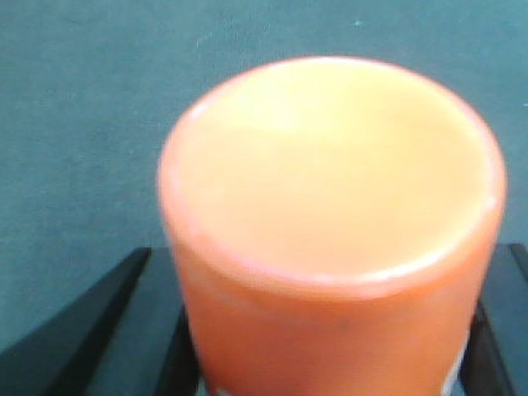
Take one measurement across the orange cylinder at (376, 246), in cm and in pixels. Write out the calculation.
Physical size ≈ 4.1 cm
Opposite edges: (171, 246), (492, 246)
Size in the image = 492 - 171 = 321 px
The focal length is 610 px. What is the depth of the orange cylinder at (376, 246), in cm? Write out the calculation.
Depth = focal length × physical size / size in the image = 610 × 4.1 / 321 = 7.8 cm
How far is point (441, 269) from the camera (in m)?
0.072
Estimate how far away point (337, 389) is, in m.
0.081
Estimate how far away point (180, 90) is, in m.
0.523
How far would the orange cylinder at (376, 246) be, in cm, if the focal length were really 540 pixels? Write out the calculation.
Depth = focal length × physical size / size in the image = 540 × 4.1 / 321 = 6.9 cm
